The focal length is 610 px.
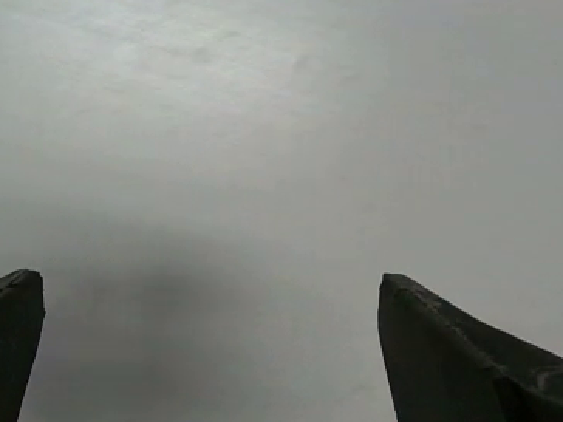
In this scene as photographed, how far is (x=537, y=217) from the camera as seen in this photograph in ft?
1.039

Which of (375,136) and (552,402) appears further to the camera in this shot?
(375,136)

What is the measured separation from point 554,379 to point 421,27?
233 mm

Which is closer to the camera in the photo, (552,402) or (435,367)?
(552,402)

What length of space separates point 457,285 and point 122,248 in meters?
0.164

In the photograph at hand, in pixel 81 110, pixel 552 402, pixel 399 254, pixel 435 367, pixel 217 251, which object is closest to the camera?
pixel 552 402

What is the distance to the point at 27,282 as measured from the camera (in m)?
0.137

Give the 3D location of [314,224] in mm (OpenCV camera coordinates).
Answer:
(15, 6, 284)

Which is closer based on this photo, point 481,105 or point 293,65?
point 293,65

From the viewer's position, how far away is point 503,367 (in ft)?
0.291

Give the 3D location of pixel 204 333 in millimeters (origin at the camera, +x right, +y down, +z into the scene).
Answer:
(-35, 56, 275)

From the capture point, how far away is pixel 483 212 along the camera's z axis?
308 mm

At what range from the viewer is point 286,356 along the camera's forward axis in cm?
28.8

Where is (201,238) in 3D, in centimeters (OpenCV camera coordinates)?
(-3.6, 1.2, 27.0)

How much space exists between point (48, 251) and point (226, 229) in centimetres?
7.8

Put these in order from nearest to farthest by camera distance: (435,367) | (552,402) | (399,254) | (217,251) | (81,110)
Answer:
(552,402) → (435,367) → (81,110) → (217,251) → (399,254)

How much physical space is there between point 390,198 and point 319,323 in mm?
68

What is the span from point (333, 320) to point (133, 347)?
0.309 ft

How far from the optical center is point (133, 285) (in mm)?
264

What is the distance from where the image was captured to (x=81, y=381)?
262 mm

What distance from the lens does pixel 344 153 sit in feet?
0.933

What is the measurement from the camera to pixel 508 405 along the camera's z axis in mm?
81

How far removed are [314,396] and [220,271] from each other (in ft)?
0.257
